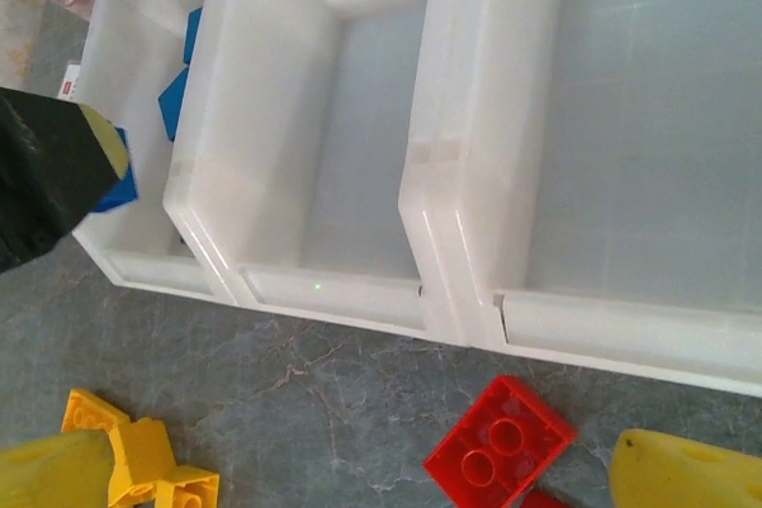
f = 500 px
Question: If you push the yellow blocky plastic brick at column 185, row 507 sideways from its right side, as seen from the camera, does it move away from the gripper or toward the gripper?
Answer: away from the gripper

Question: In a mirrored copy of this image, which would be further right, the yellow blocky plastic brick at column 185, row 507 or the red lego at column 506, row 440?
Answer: the yellow blocky plastic brick

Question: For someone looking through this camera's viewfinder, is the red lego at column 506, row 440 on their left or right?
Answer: right

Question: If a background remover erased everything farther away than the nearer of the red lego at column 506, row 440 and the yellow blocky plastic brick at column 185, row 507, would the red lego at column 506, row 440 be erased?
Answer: no

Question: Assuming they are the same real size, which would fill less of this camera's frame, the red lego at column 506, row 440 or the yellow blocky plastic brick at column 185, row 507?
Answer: the yellow blocky plastic brick

